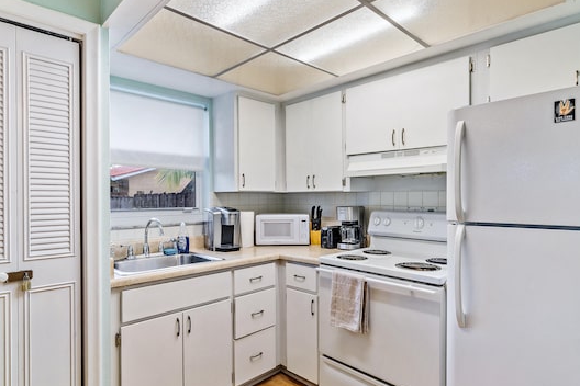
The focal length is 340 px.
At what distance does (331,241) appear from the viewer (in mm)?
2603

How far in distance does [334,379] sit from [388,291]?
2.32 feet

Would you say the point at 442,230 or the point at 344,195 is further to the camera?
the point at 344,195

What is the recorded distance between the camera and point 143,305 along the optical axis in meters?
1.75

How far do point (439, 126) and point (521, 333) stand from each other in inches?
47.6

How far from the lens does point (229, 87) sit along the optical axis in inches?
105

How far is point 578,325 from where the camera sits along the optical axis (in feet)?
3.51

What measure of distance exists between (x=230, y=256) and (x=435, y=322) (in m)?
1.37

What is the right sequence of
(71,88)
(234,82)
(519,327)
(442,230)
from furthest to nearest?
1. (234,82)
2. (442,230)
3. (71,88)
4. (519,327)

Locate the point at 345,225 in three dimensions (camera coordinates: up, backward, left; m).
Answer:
(-0.25, -2.52, -0.42)

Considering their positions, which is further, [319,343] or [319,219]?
[319,219]

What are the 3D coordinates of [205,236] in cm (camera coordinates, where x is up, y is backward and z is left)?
(-36, -277, 69)

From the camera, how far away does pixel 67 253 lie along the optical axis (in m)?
1.49

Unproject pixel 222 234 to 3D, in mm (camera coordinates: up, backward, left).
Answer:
(-325, -2638, 528)

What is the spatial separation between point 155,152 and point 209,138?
1.60 ft

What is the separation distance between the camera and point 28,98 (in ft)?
4.65

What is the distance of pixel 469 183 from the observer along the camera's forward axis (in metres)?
1.33

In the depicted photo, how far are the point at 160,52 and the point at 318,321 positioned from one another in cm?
191

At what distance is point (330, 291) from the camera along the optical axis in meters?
2.03

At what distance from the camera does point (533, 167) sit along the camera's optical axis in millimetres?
1180

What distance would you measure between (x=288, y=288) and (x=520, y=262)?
1492mm

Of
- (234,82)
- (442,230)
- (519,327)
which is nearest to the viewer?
(519,327)

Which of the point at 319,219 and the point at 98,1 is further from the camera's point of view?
the point at 319,219
